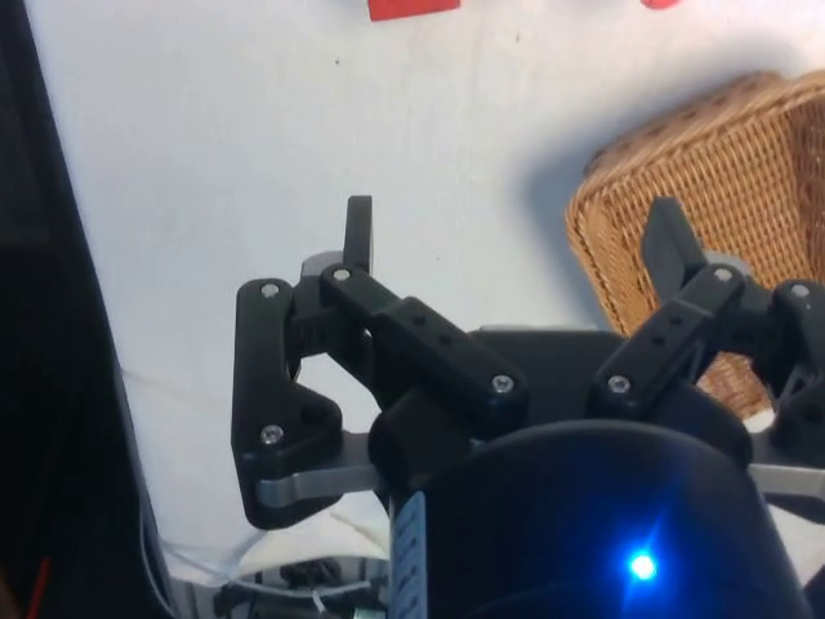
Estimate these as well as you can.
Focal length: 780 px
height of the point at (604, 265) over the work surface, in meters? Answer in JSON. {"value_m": 0.058}
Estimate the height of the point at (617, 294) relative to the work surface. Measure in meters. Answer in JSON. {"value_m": 0.059}
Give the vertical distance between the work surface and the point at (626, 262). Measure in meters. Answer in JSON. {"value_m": 0.016}
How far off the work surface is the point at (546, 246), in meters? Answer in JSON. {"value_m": 0.000}
